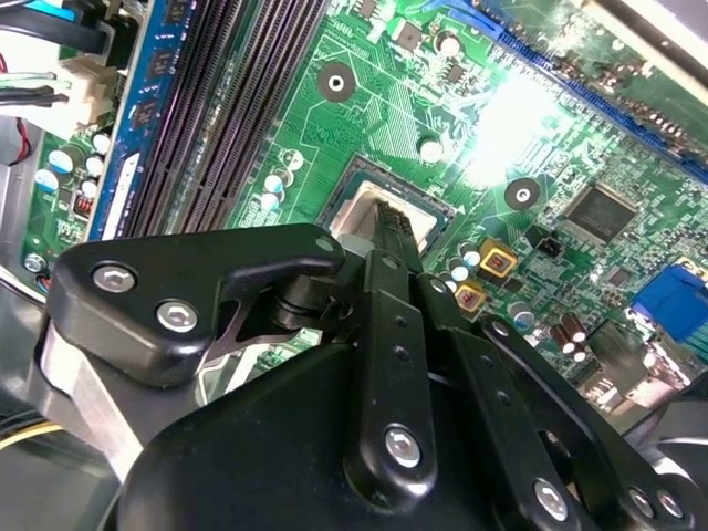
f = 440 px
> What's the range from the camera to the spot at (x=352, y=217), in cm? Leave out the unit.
15.7
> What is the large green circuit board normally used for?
Connecting a computer's parts together
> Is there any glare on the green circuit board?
Yes, a bright white patch near the top right
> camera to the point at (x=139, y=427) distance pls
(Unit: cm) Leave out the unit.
6.4
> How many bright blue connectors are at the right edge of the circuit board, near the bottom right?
One
